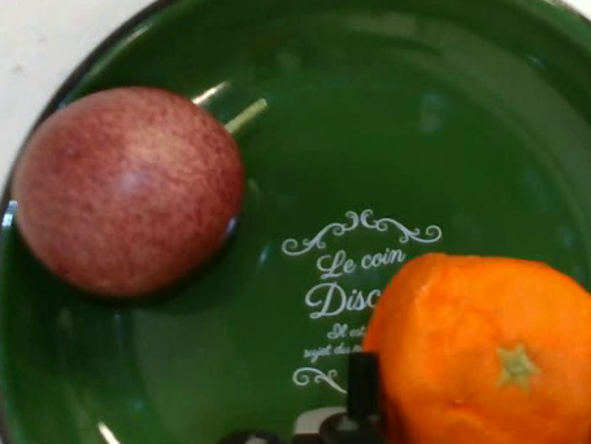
Relative to the camera, the fruit at (x=495, y=373) sits at a depth of 15 centimetres.
The distance from the fruit at (x=495, y=373) to point (x=422, y=52) is 15 centimetres.
Along the camera's viewing axis, point (x=239, y=239) is 27 centimetres out.
